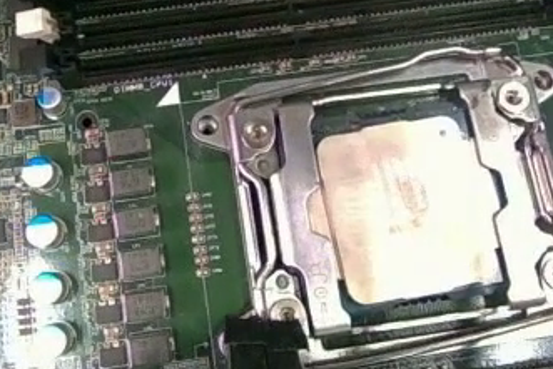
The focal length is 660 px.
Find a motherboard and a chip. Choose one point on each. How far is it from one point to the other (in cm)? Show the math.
Motherboard: pixel (67, 187), depth ≈ 17.7 cm
Chip: pixel (142, 264), depth ≈ 16.4 cm
Difference across the image ≈ 2.8 cm
Depth difference = 17.7 − 16.4 = 1.3 cm
Total distance = √(difference across the image² + depth difference²) = √(2.8² + 1.3²) = 3.1 cm
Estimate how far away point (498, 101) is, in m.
0.18
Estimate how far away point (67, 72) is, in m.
0.17
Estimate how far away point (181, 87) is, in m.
0.18
